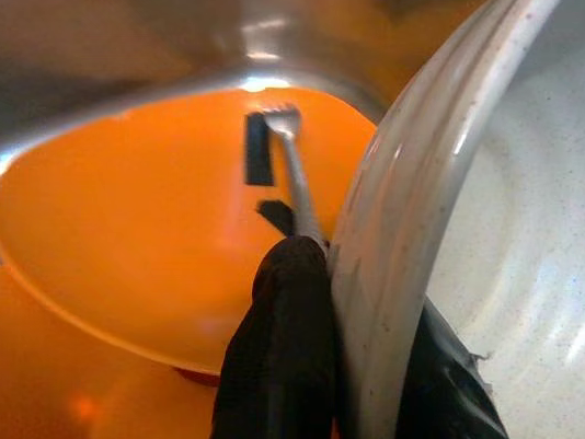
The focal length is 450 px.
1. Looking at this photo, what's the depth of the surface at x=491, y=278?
14.2 cm
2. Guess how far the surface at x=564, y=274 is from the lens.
14.1 cm
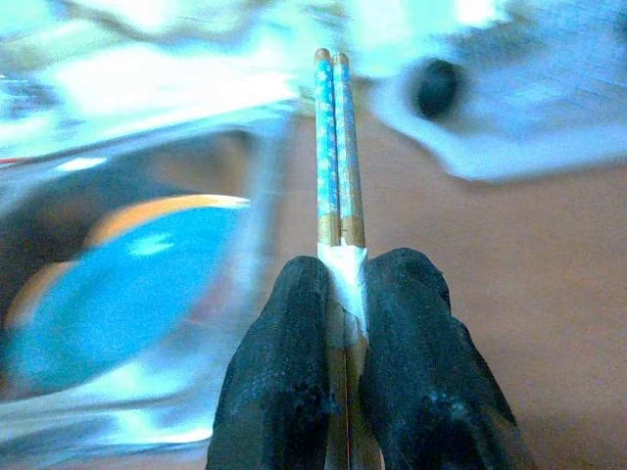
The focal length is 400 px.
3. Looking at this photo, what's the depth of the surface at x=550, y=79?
33.9 cm
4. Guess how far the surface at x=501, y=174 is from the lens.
25.7 cm
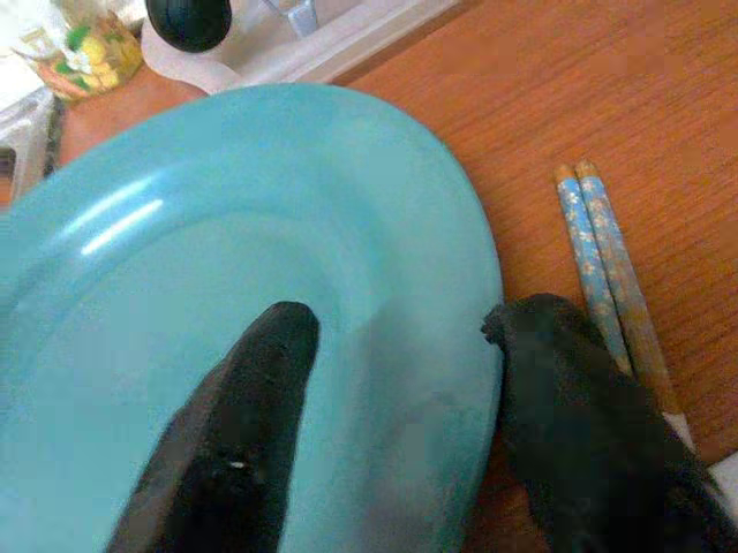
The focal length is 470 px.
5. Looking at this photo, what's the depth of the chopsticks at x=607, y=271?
12.8 cm
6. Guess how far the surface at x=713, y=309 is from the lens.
11.5 cm
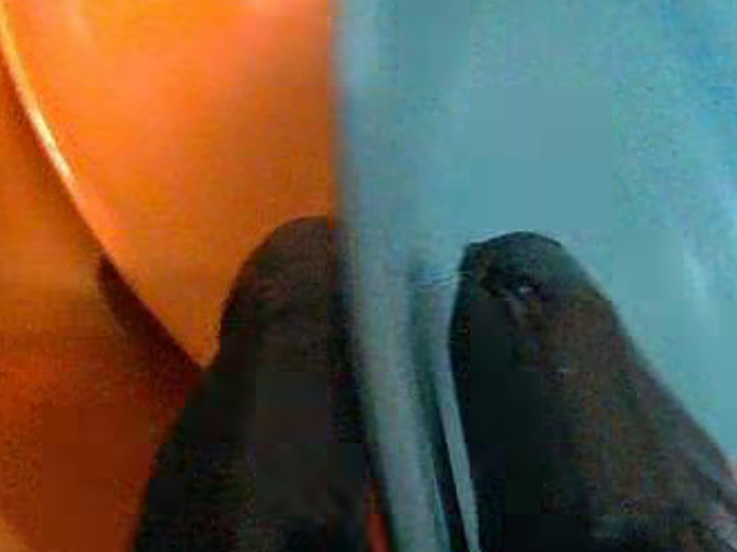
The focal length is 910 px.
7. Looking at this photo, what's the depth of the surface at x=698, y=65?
19.3 cm
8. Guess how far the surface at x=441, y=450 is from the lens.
7.6 cm
